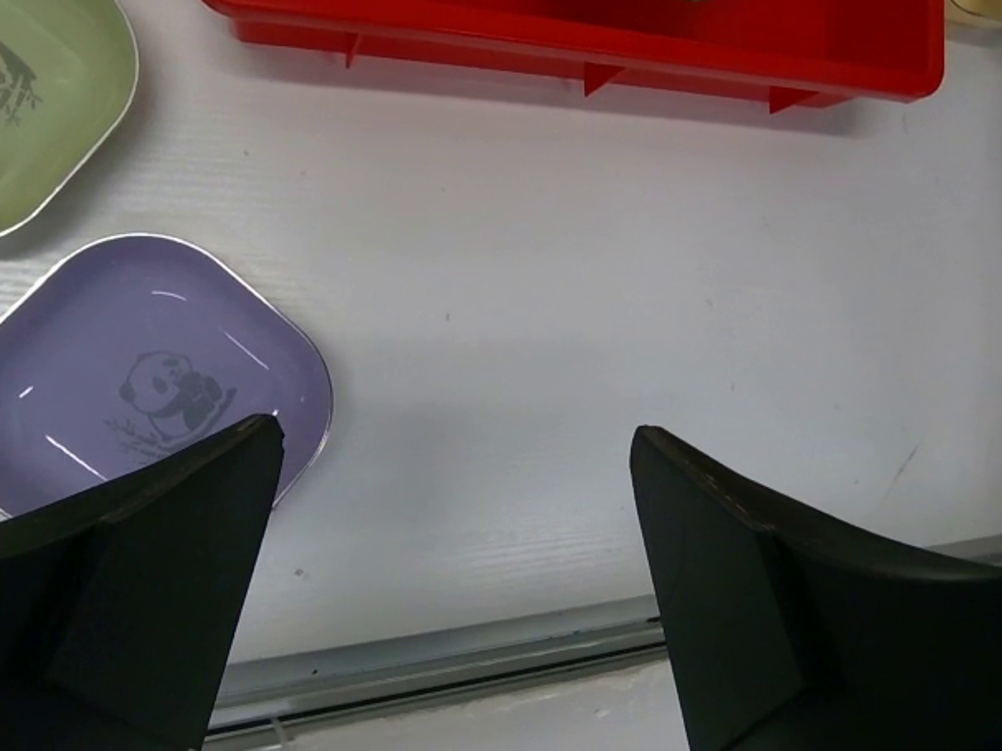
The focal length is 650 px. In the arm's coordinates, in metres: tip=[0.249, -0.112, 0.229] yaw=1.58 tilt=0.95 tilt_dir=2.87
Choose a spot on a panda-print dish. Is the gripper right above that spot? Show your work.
Panda-print dish: pixel (139, 350)
Where the gripper would land: (333, 397)
Error right in the image ≈ -0.092 m
Error up in the image ≈ 0.023 m
Image right, in the arm's axes = (cos(yaw), sin(yaw)) = (cos(1.58), sin(1.58)) = (-0.009, 1.000)
Image up, in the arm's axes = (-sin(yaw), cos(yaw)) = (-1.000, -0.009)
Move = error right × image right + error up × image up = -0.092 × (-0.009, 1.000) + 0.023 × (-1.000, -0.009) = (-0.022, -0.092) m
New position = tip + move = (0.249, -0.112) + (-0.022, -0.092) = (0.227, -0.204) m
Length of the move = √((-0.022)² + (-0.092)²) = 0.095 m
Lined up (within 0.02 m)? 0.095 ≥ 0.02, so no
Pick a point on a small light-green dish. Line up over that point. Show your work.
Small light-green dish: pixel (43, 48)
Where the gripper would land: (333, 397)
Error right in the image ≈ -0.133 m
Error up in the image ≈ 0.165 m
Image right, in the arm's axes = (cos(yaw), sin(yaw)) = (cos(1.58), sin(1.58)) = (-0.009, 1.000)
Image up, in the arm's axes = (-sin(yaw), cos(yaw)) = (-1.000, -0.009)
Move = error right × image right + error up × image up = -0.133 × (-0.009, 1.000) + 0.165 × (-1.000, -0.009) = (-0.164, -0.134) m
New position = tip + move = (0.249, -0.112) + (-0.164, -0.134) = (0.085, -0.246) m
Length of the move = √((-0.164)² + (-0.134)²) = 0.212 m
Lined up already (within 0.02 m)? 0.212 ≥ 0.02, so no
